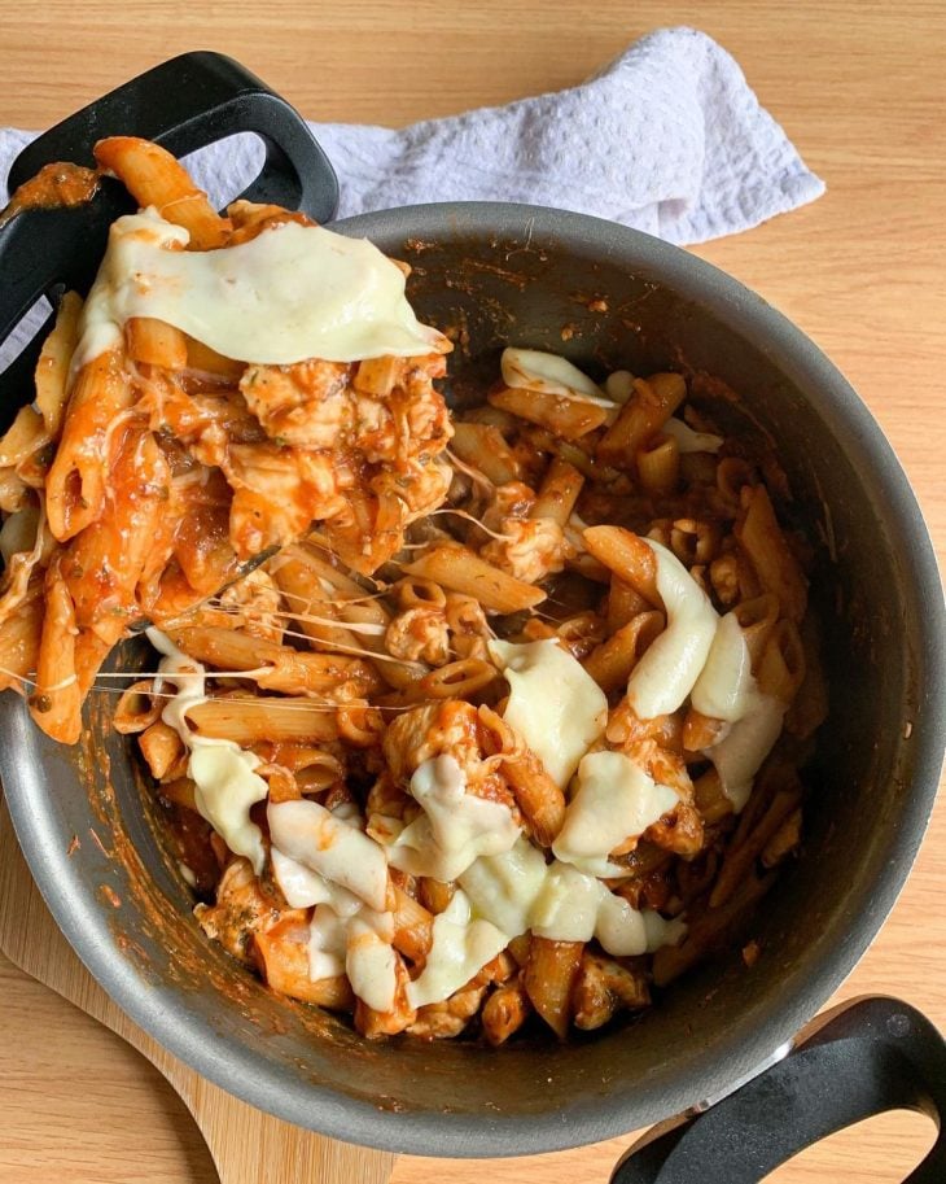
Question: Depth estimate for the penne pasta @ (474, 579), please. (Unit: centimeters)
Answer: 60 centimetres

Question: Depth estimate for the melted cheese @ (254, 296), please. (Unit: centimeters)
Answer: 48 centimetres

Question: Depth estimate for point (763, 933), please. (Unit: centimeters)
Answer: 56 centimetres

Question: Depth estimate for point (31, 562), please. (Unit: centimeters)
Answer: 49 centimetres

